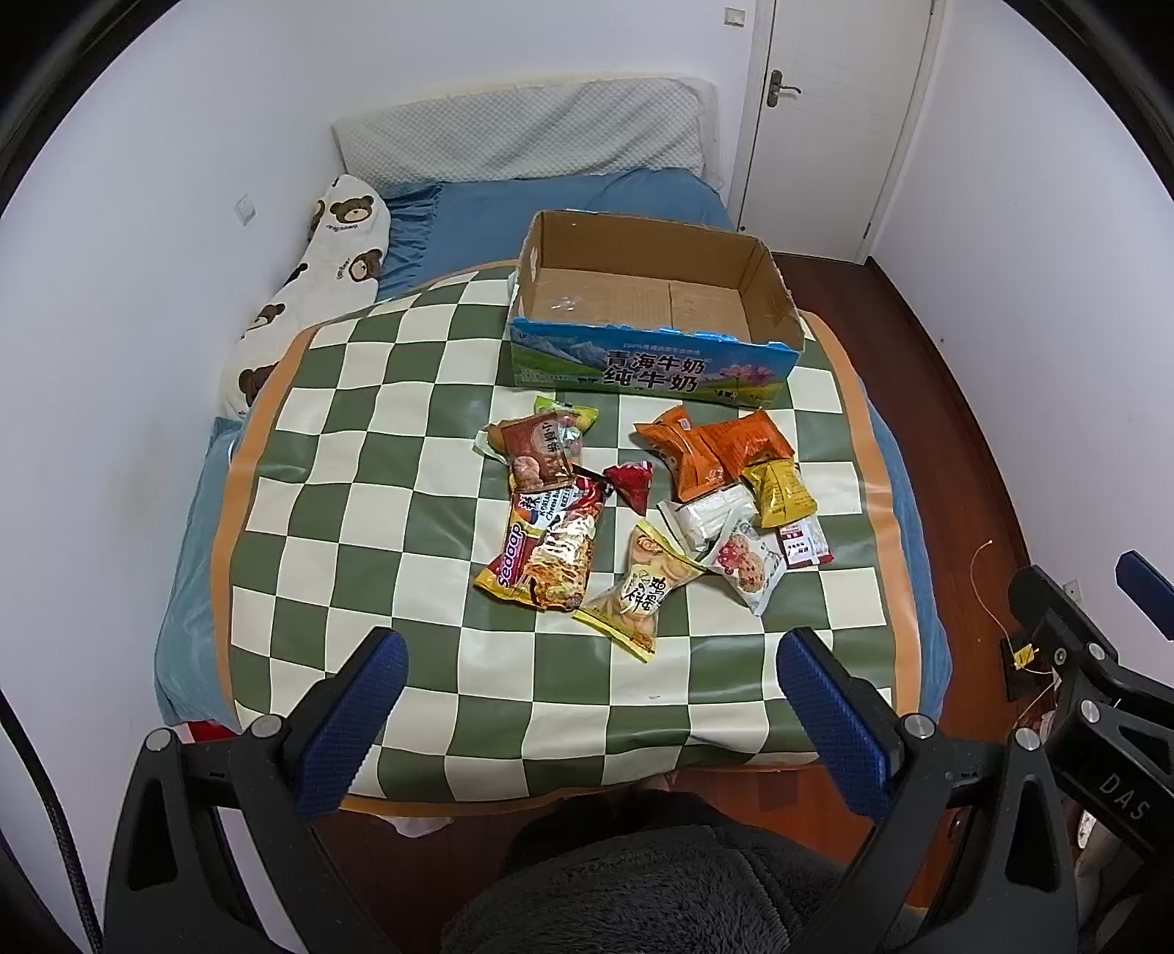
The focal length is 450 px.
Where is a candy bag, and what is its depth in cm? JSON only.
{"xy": [625, 610], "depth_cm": 37.8}
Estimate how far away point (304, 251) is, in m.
1.21
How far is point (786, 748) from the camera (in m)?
0.33
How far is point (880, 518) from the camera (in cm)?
45.4
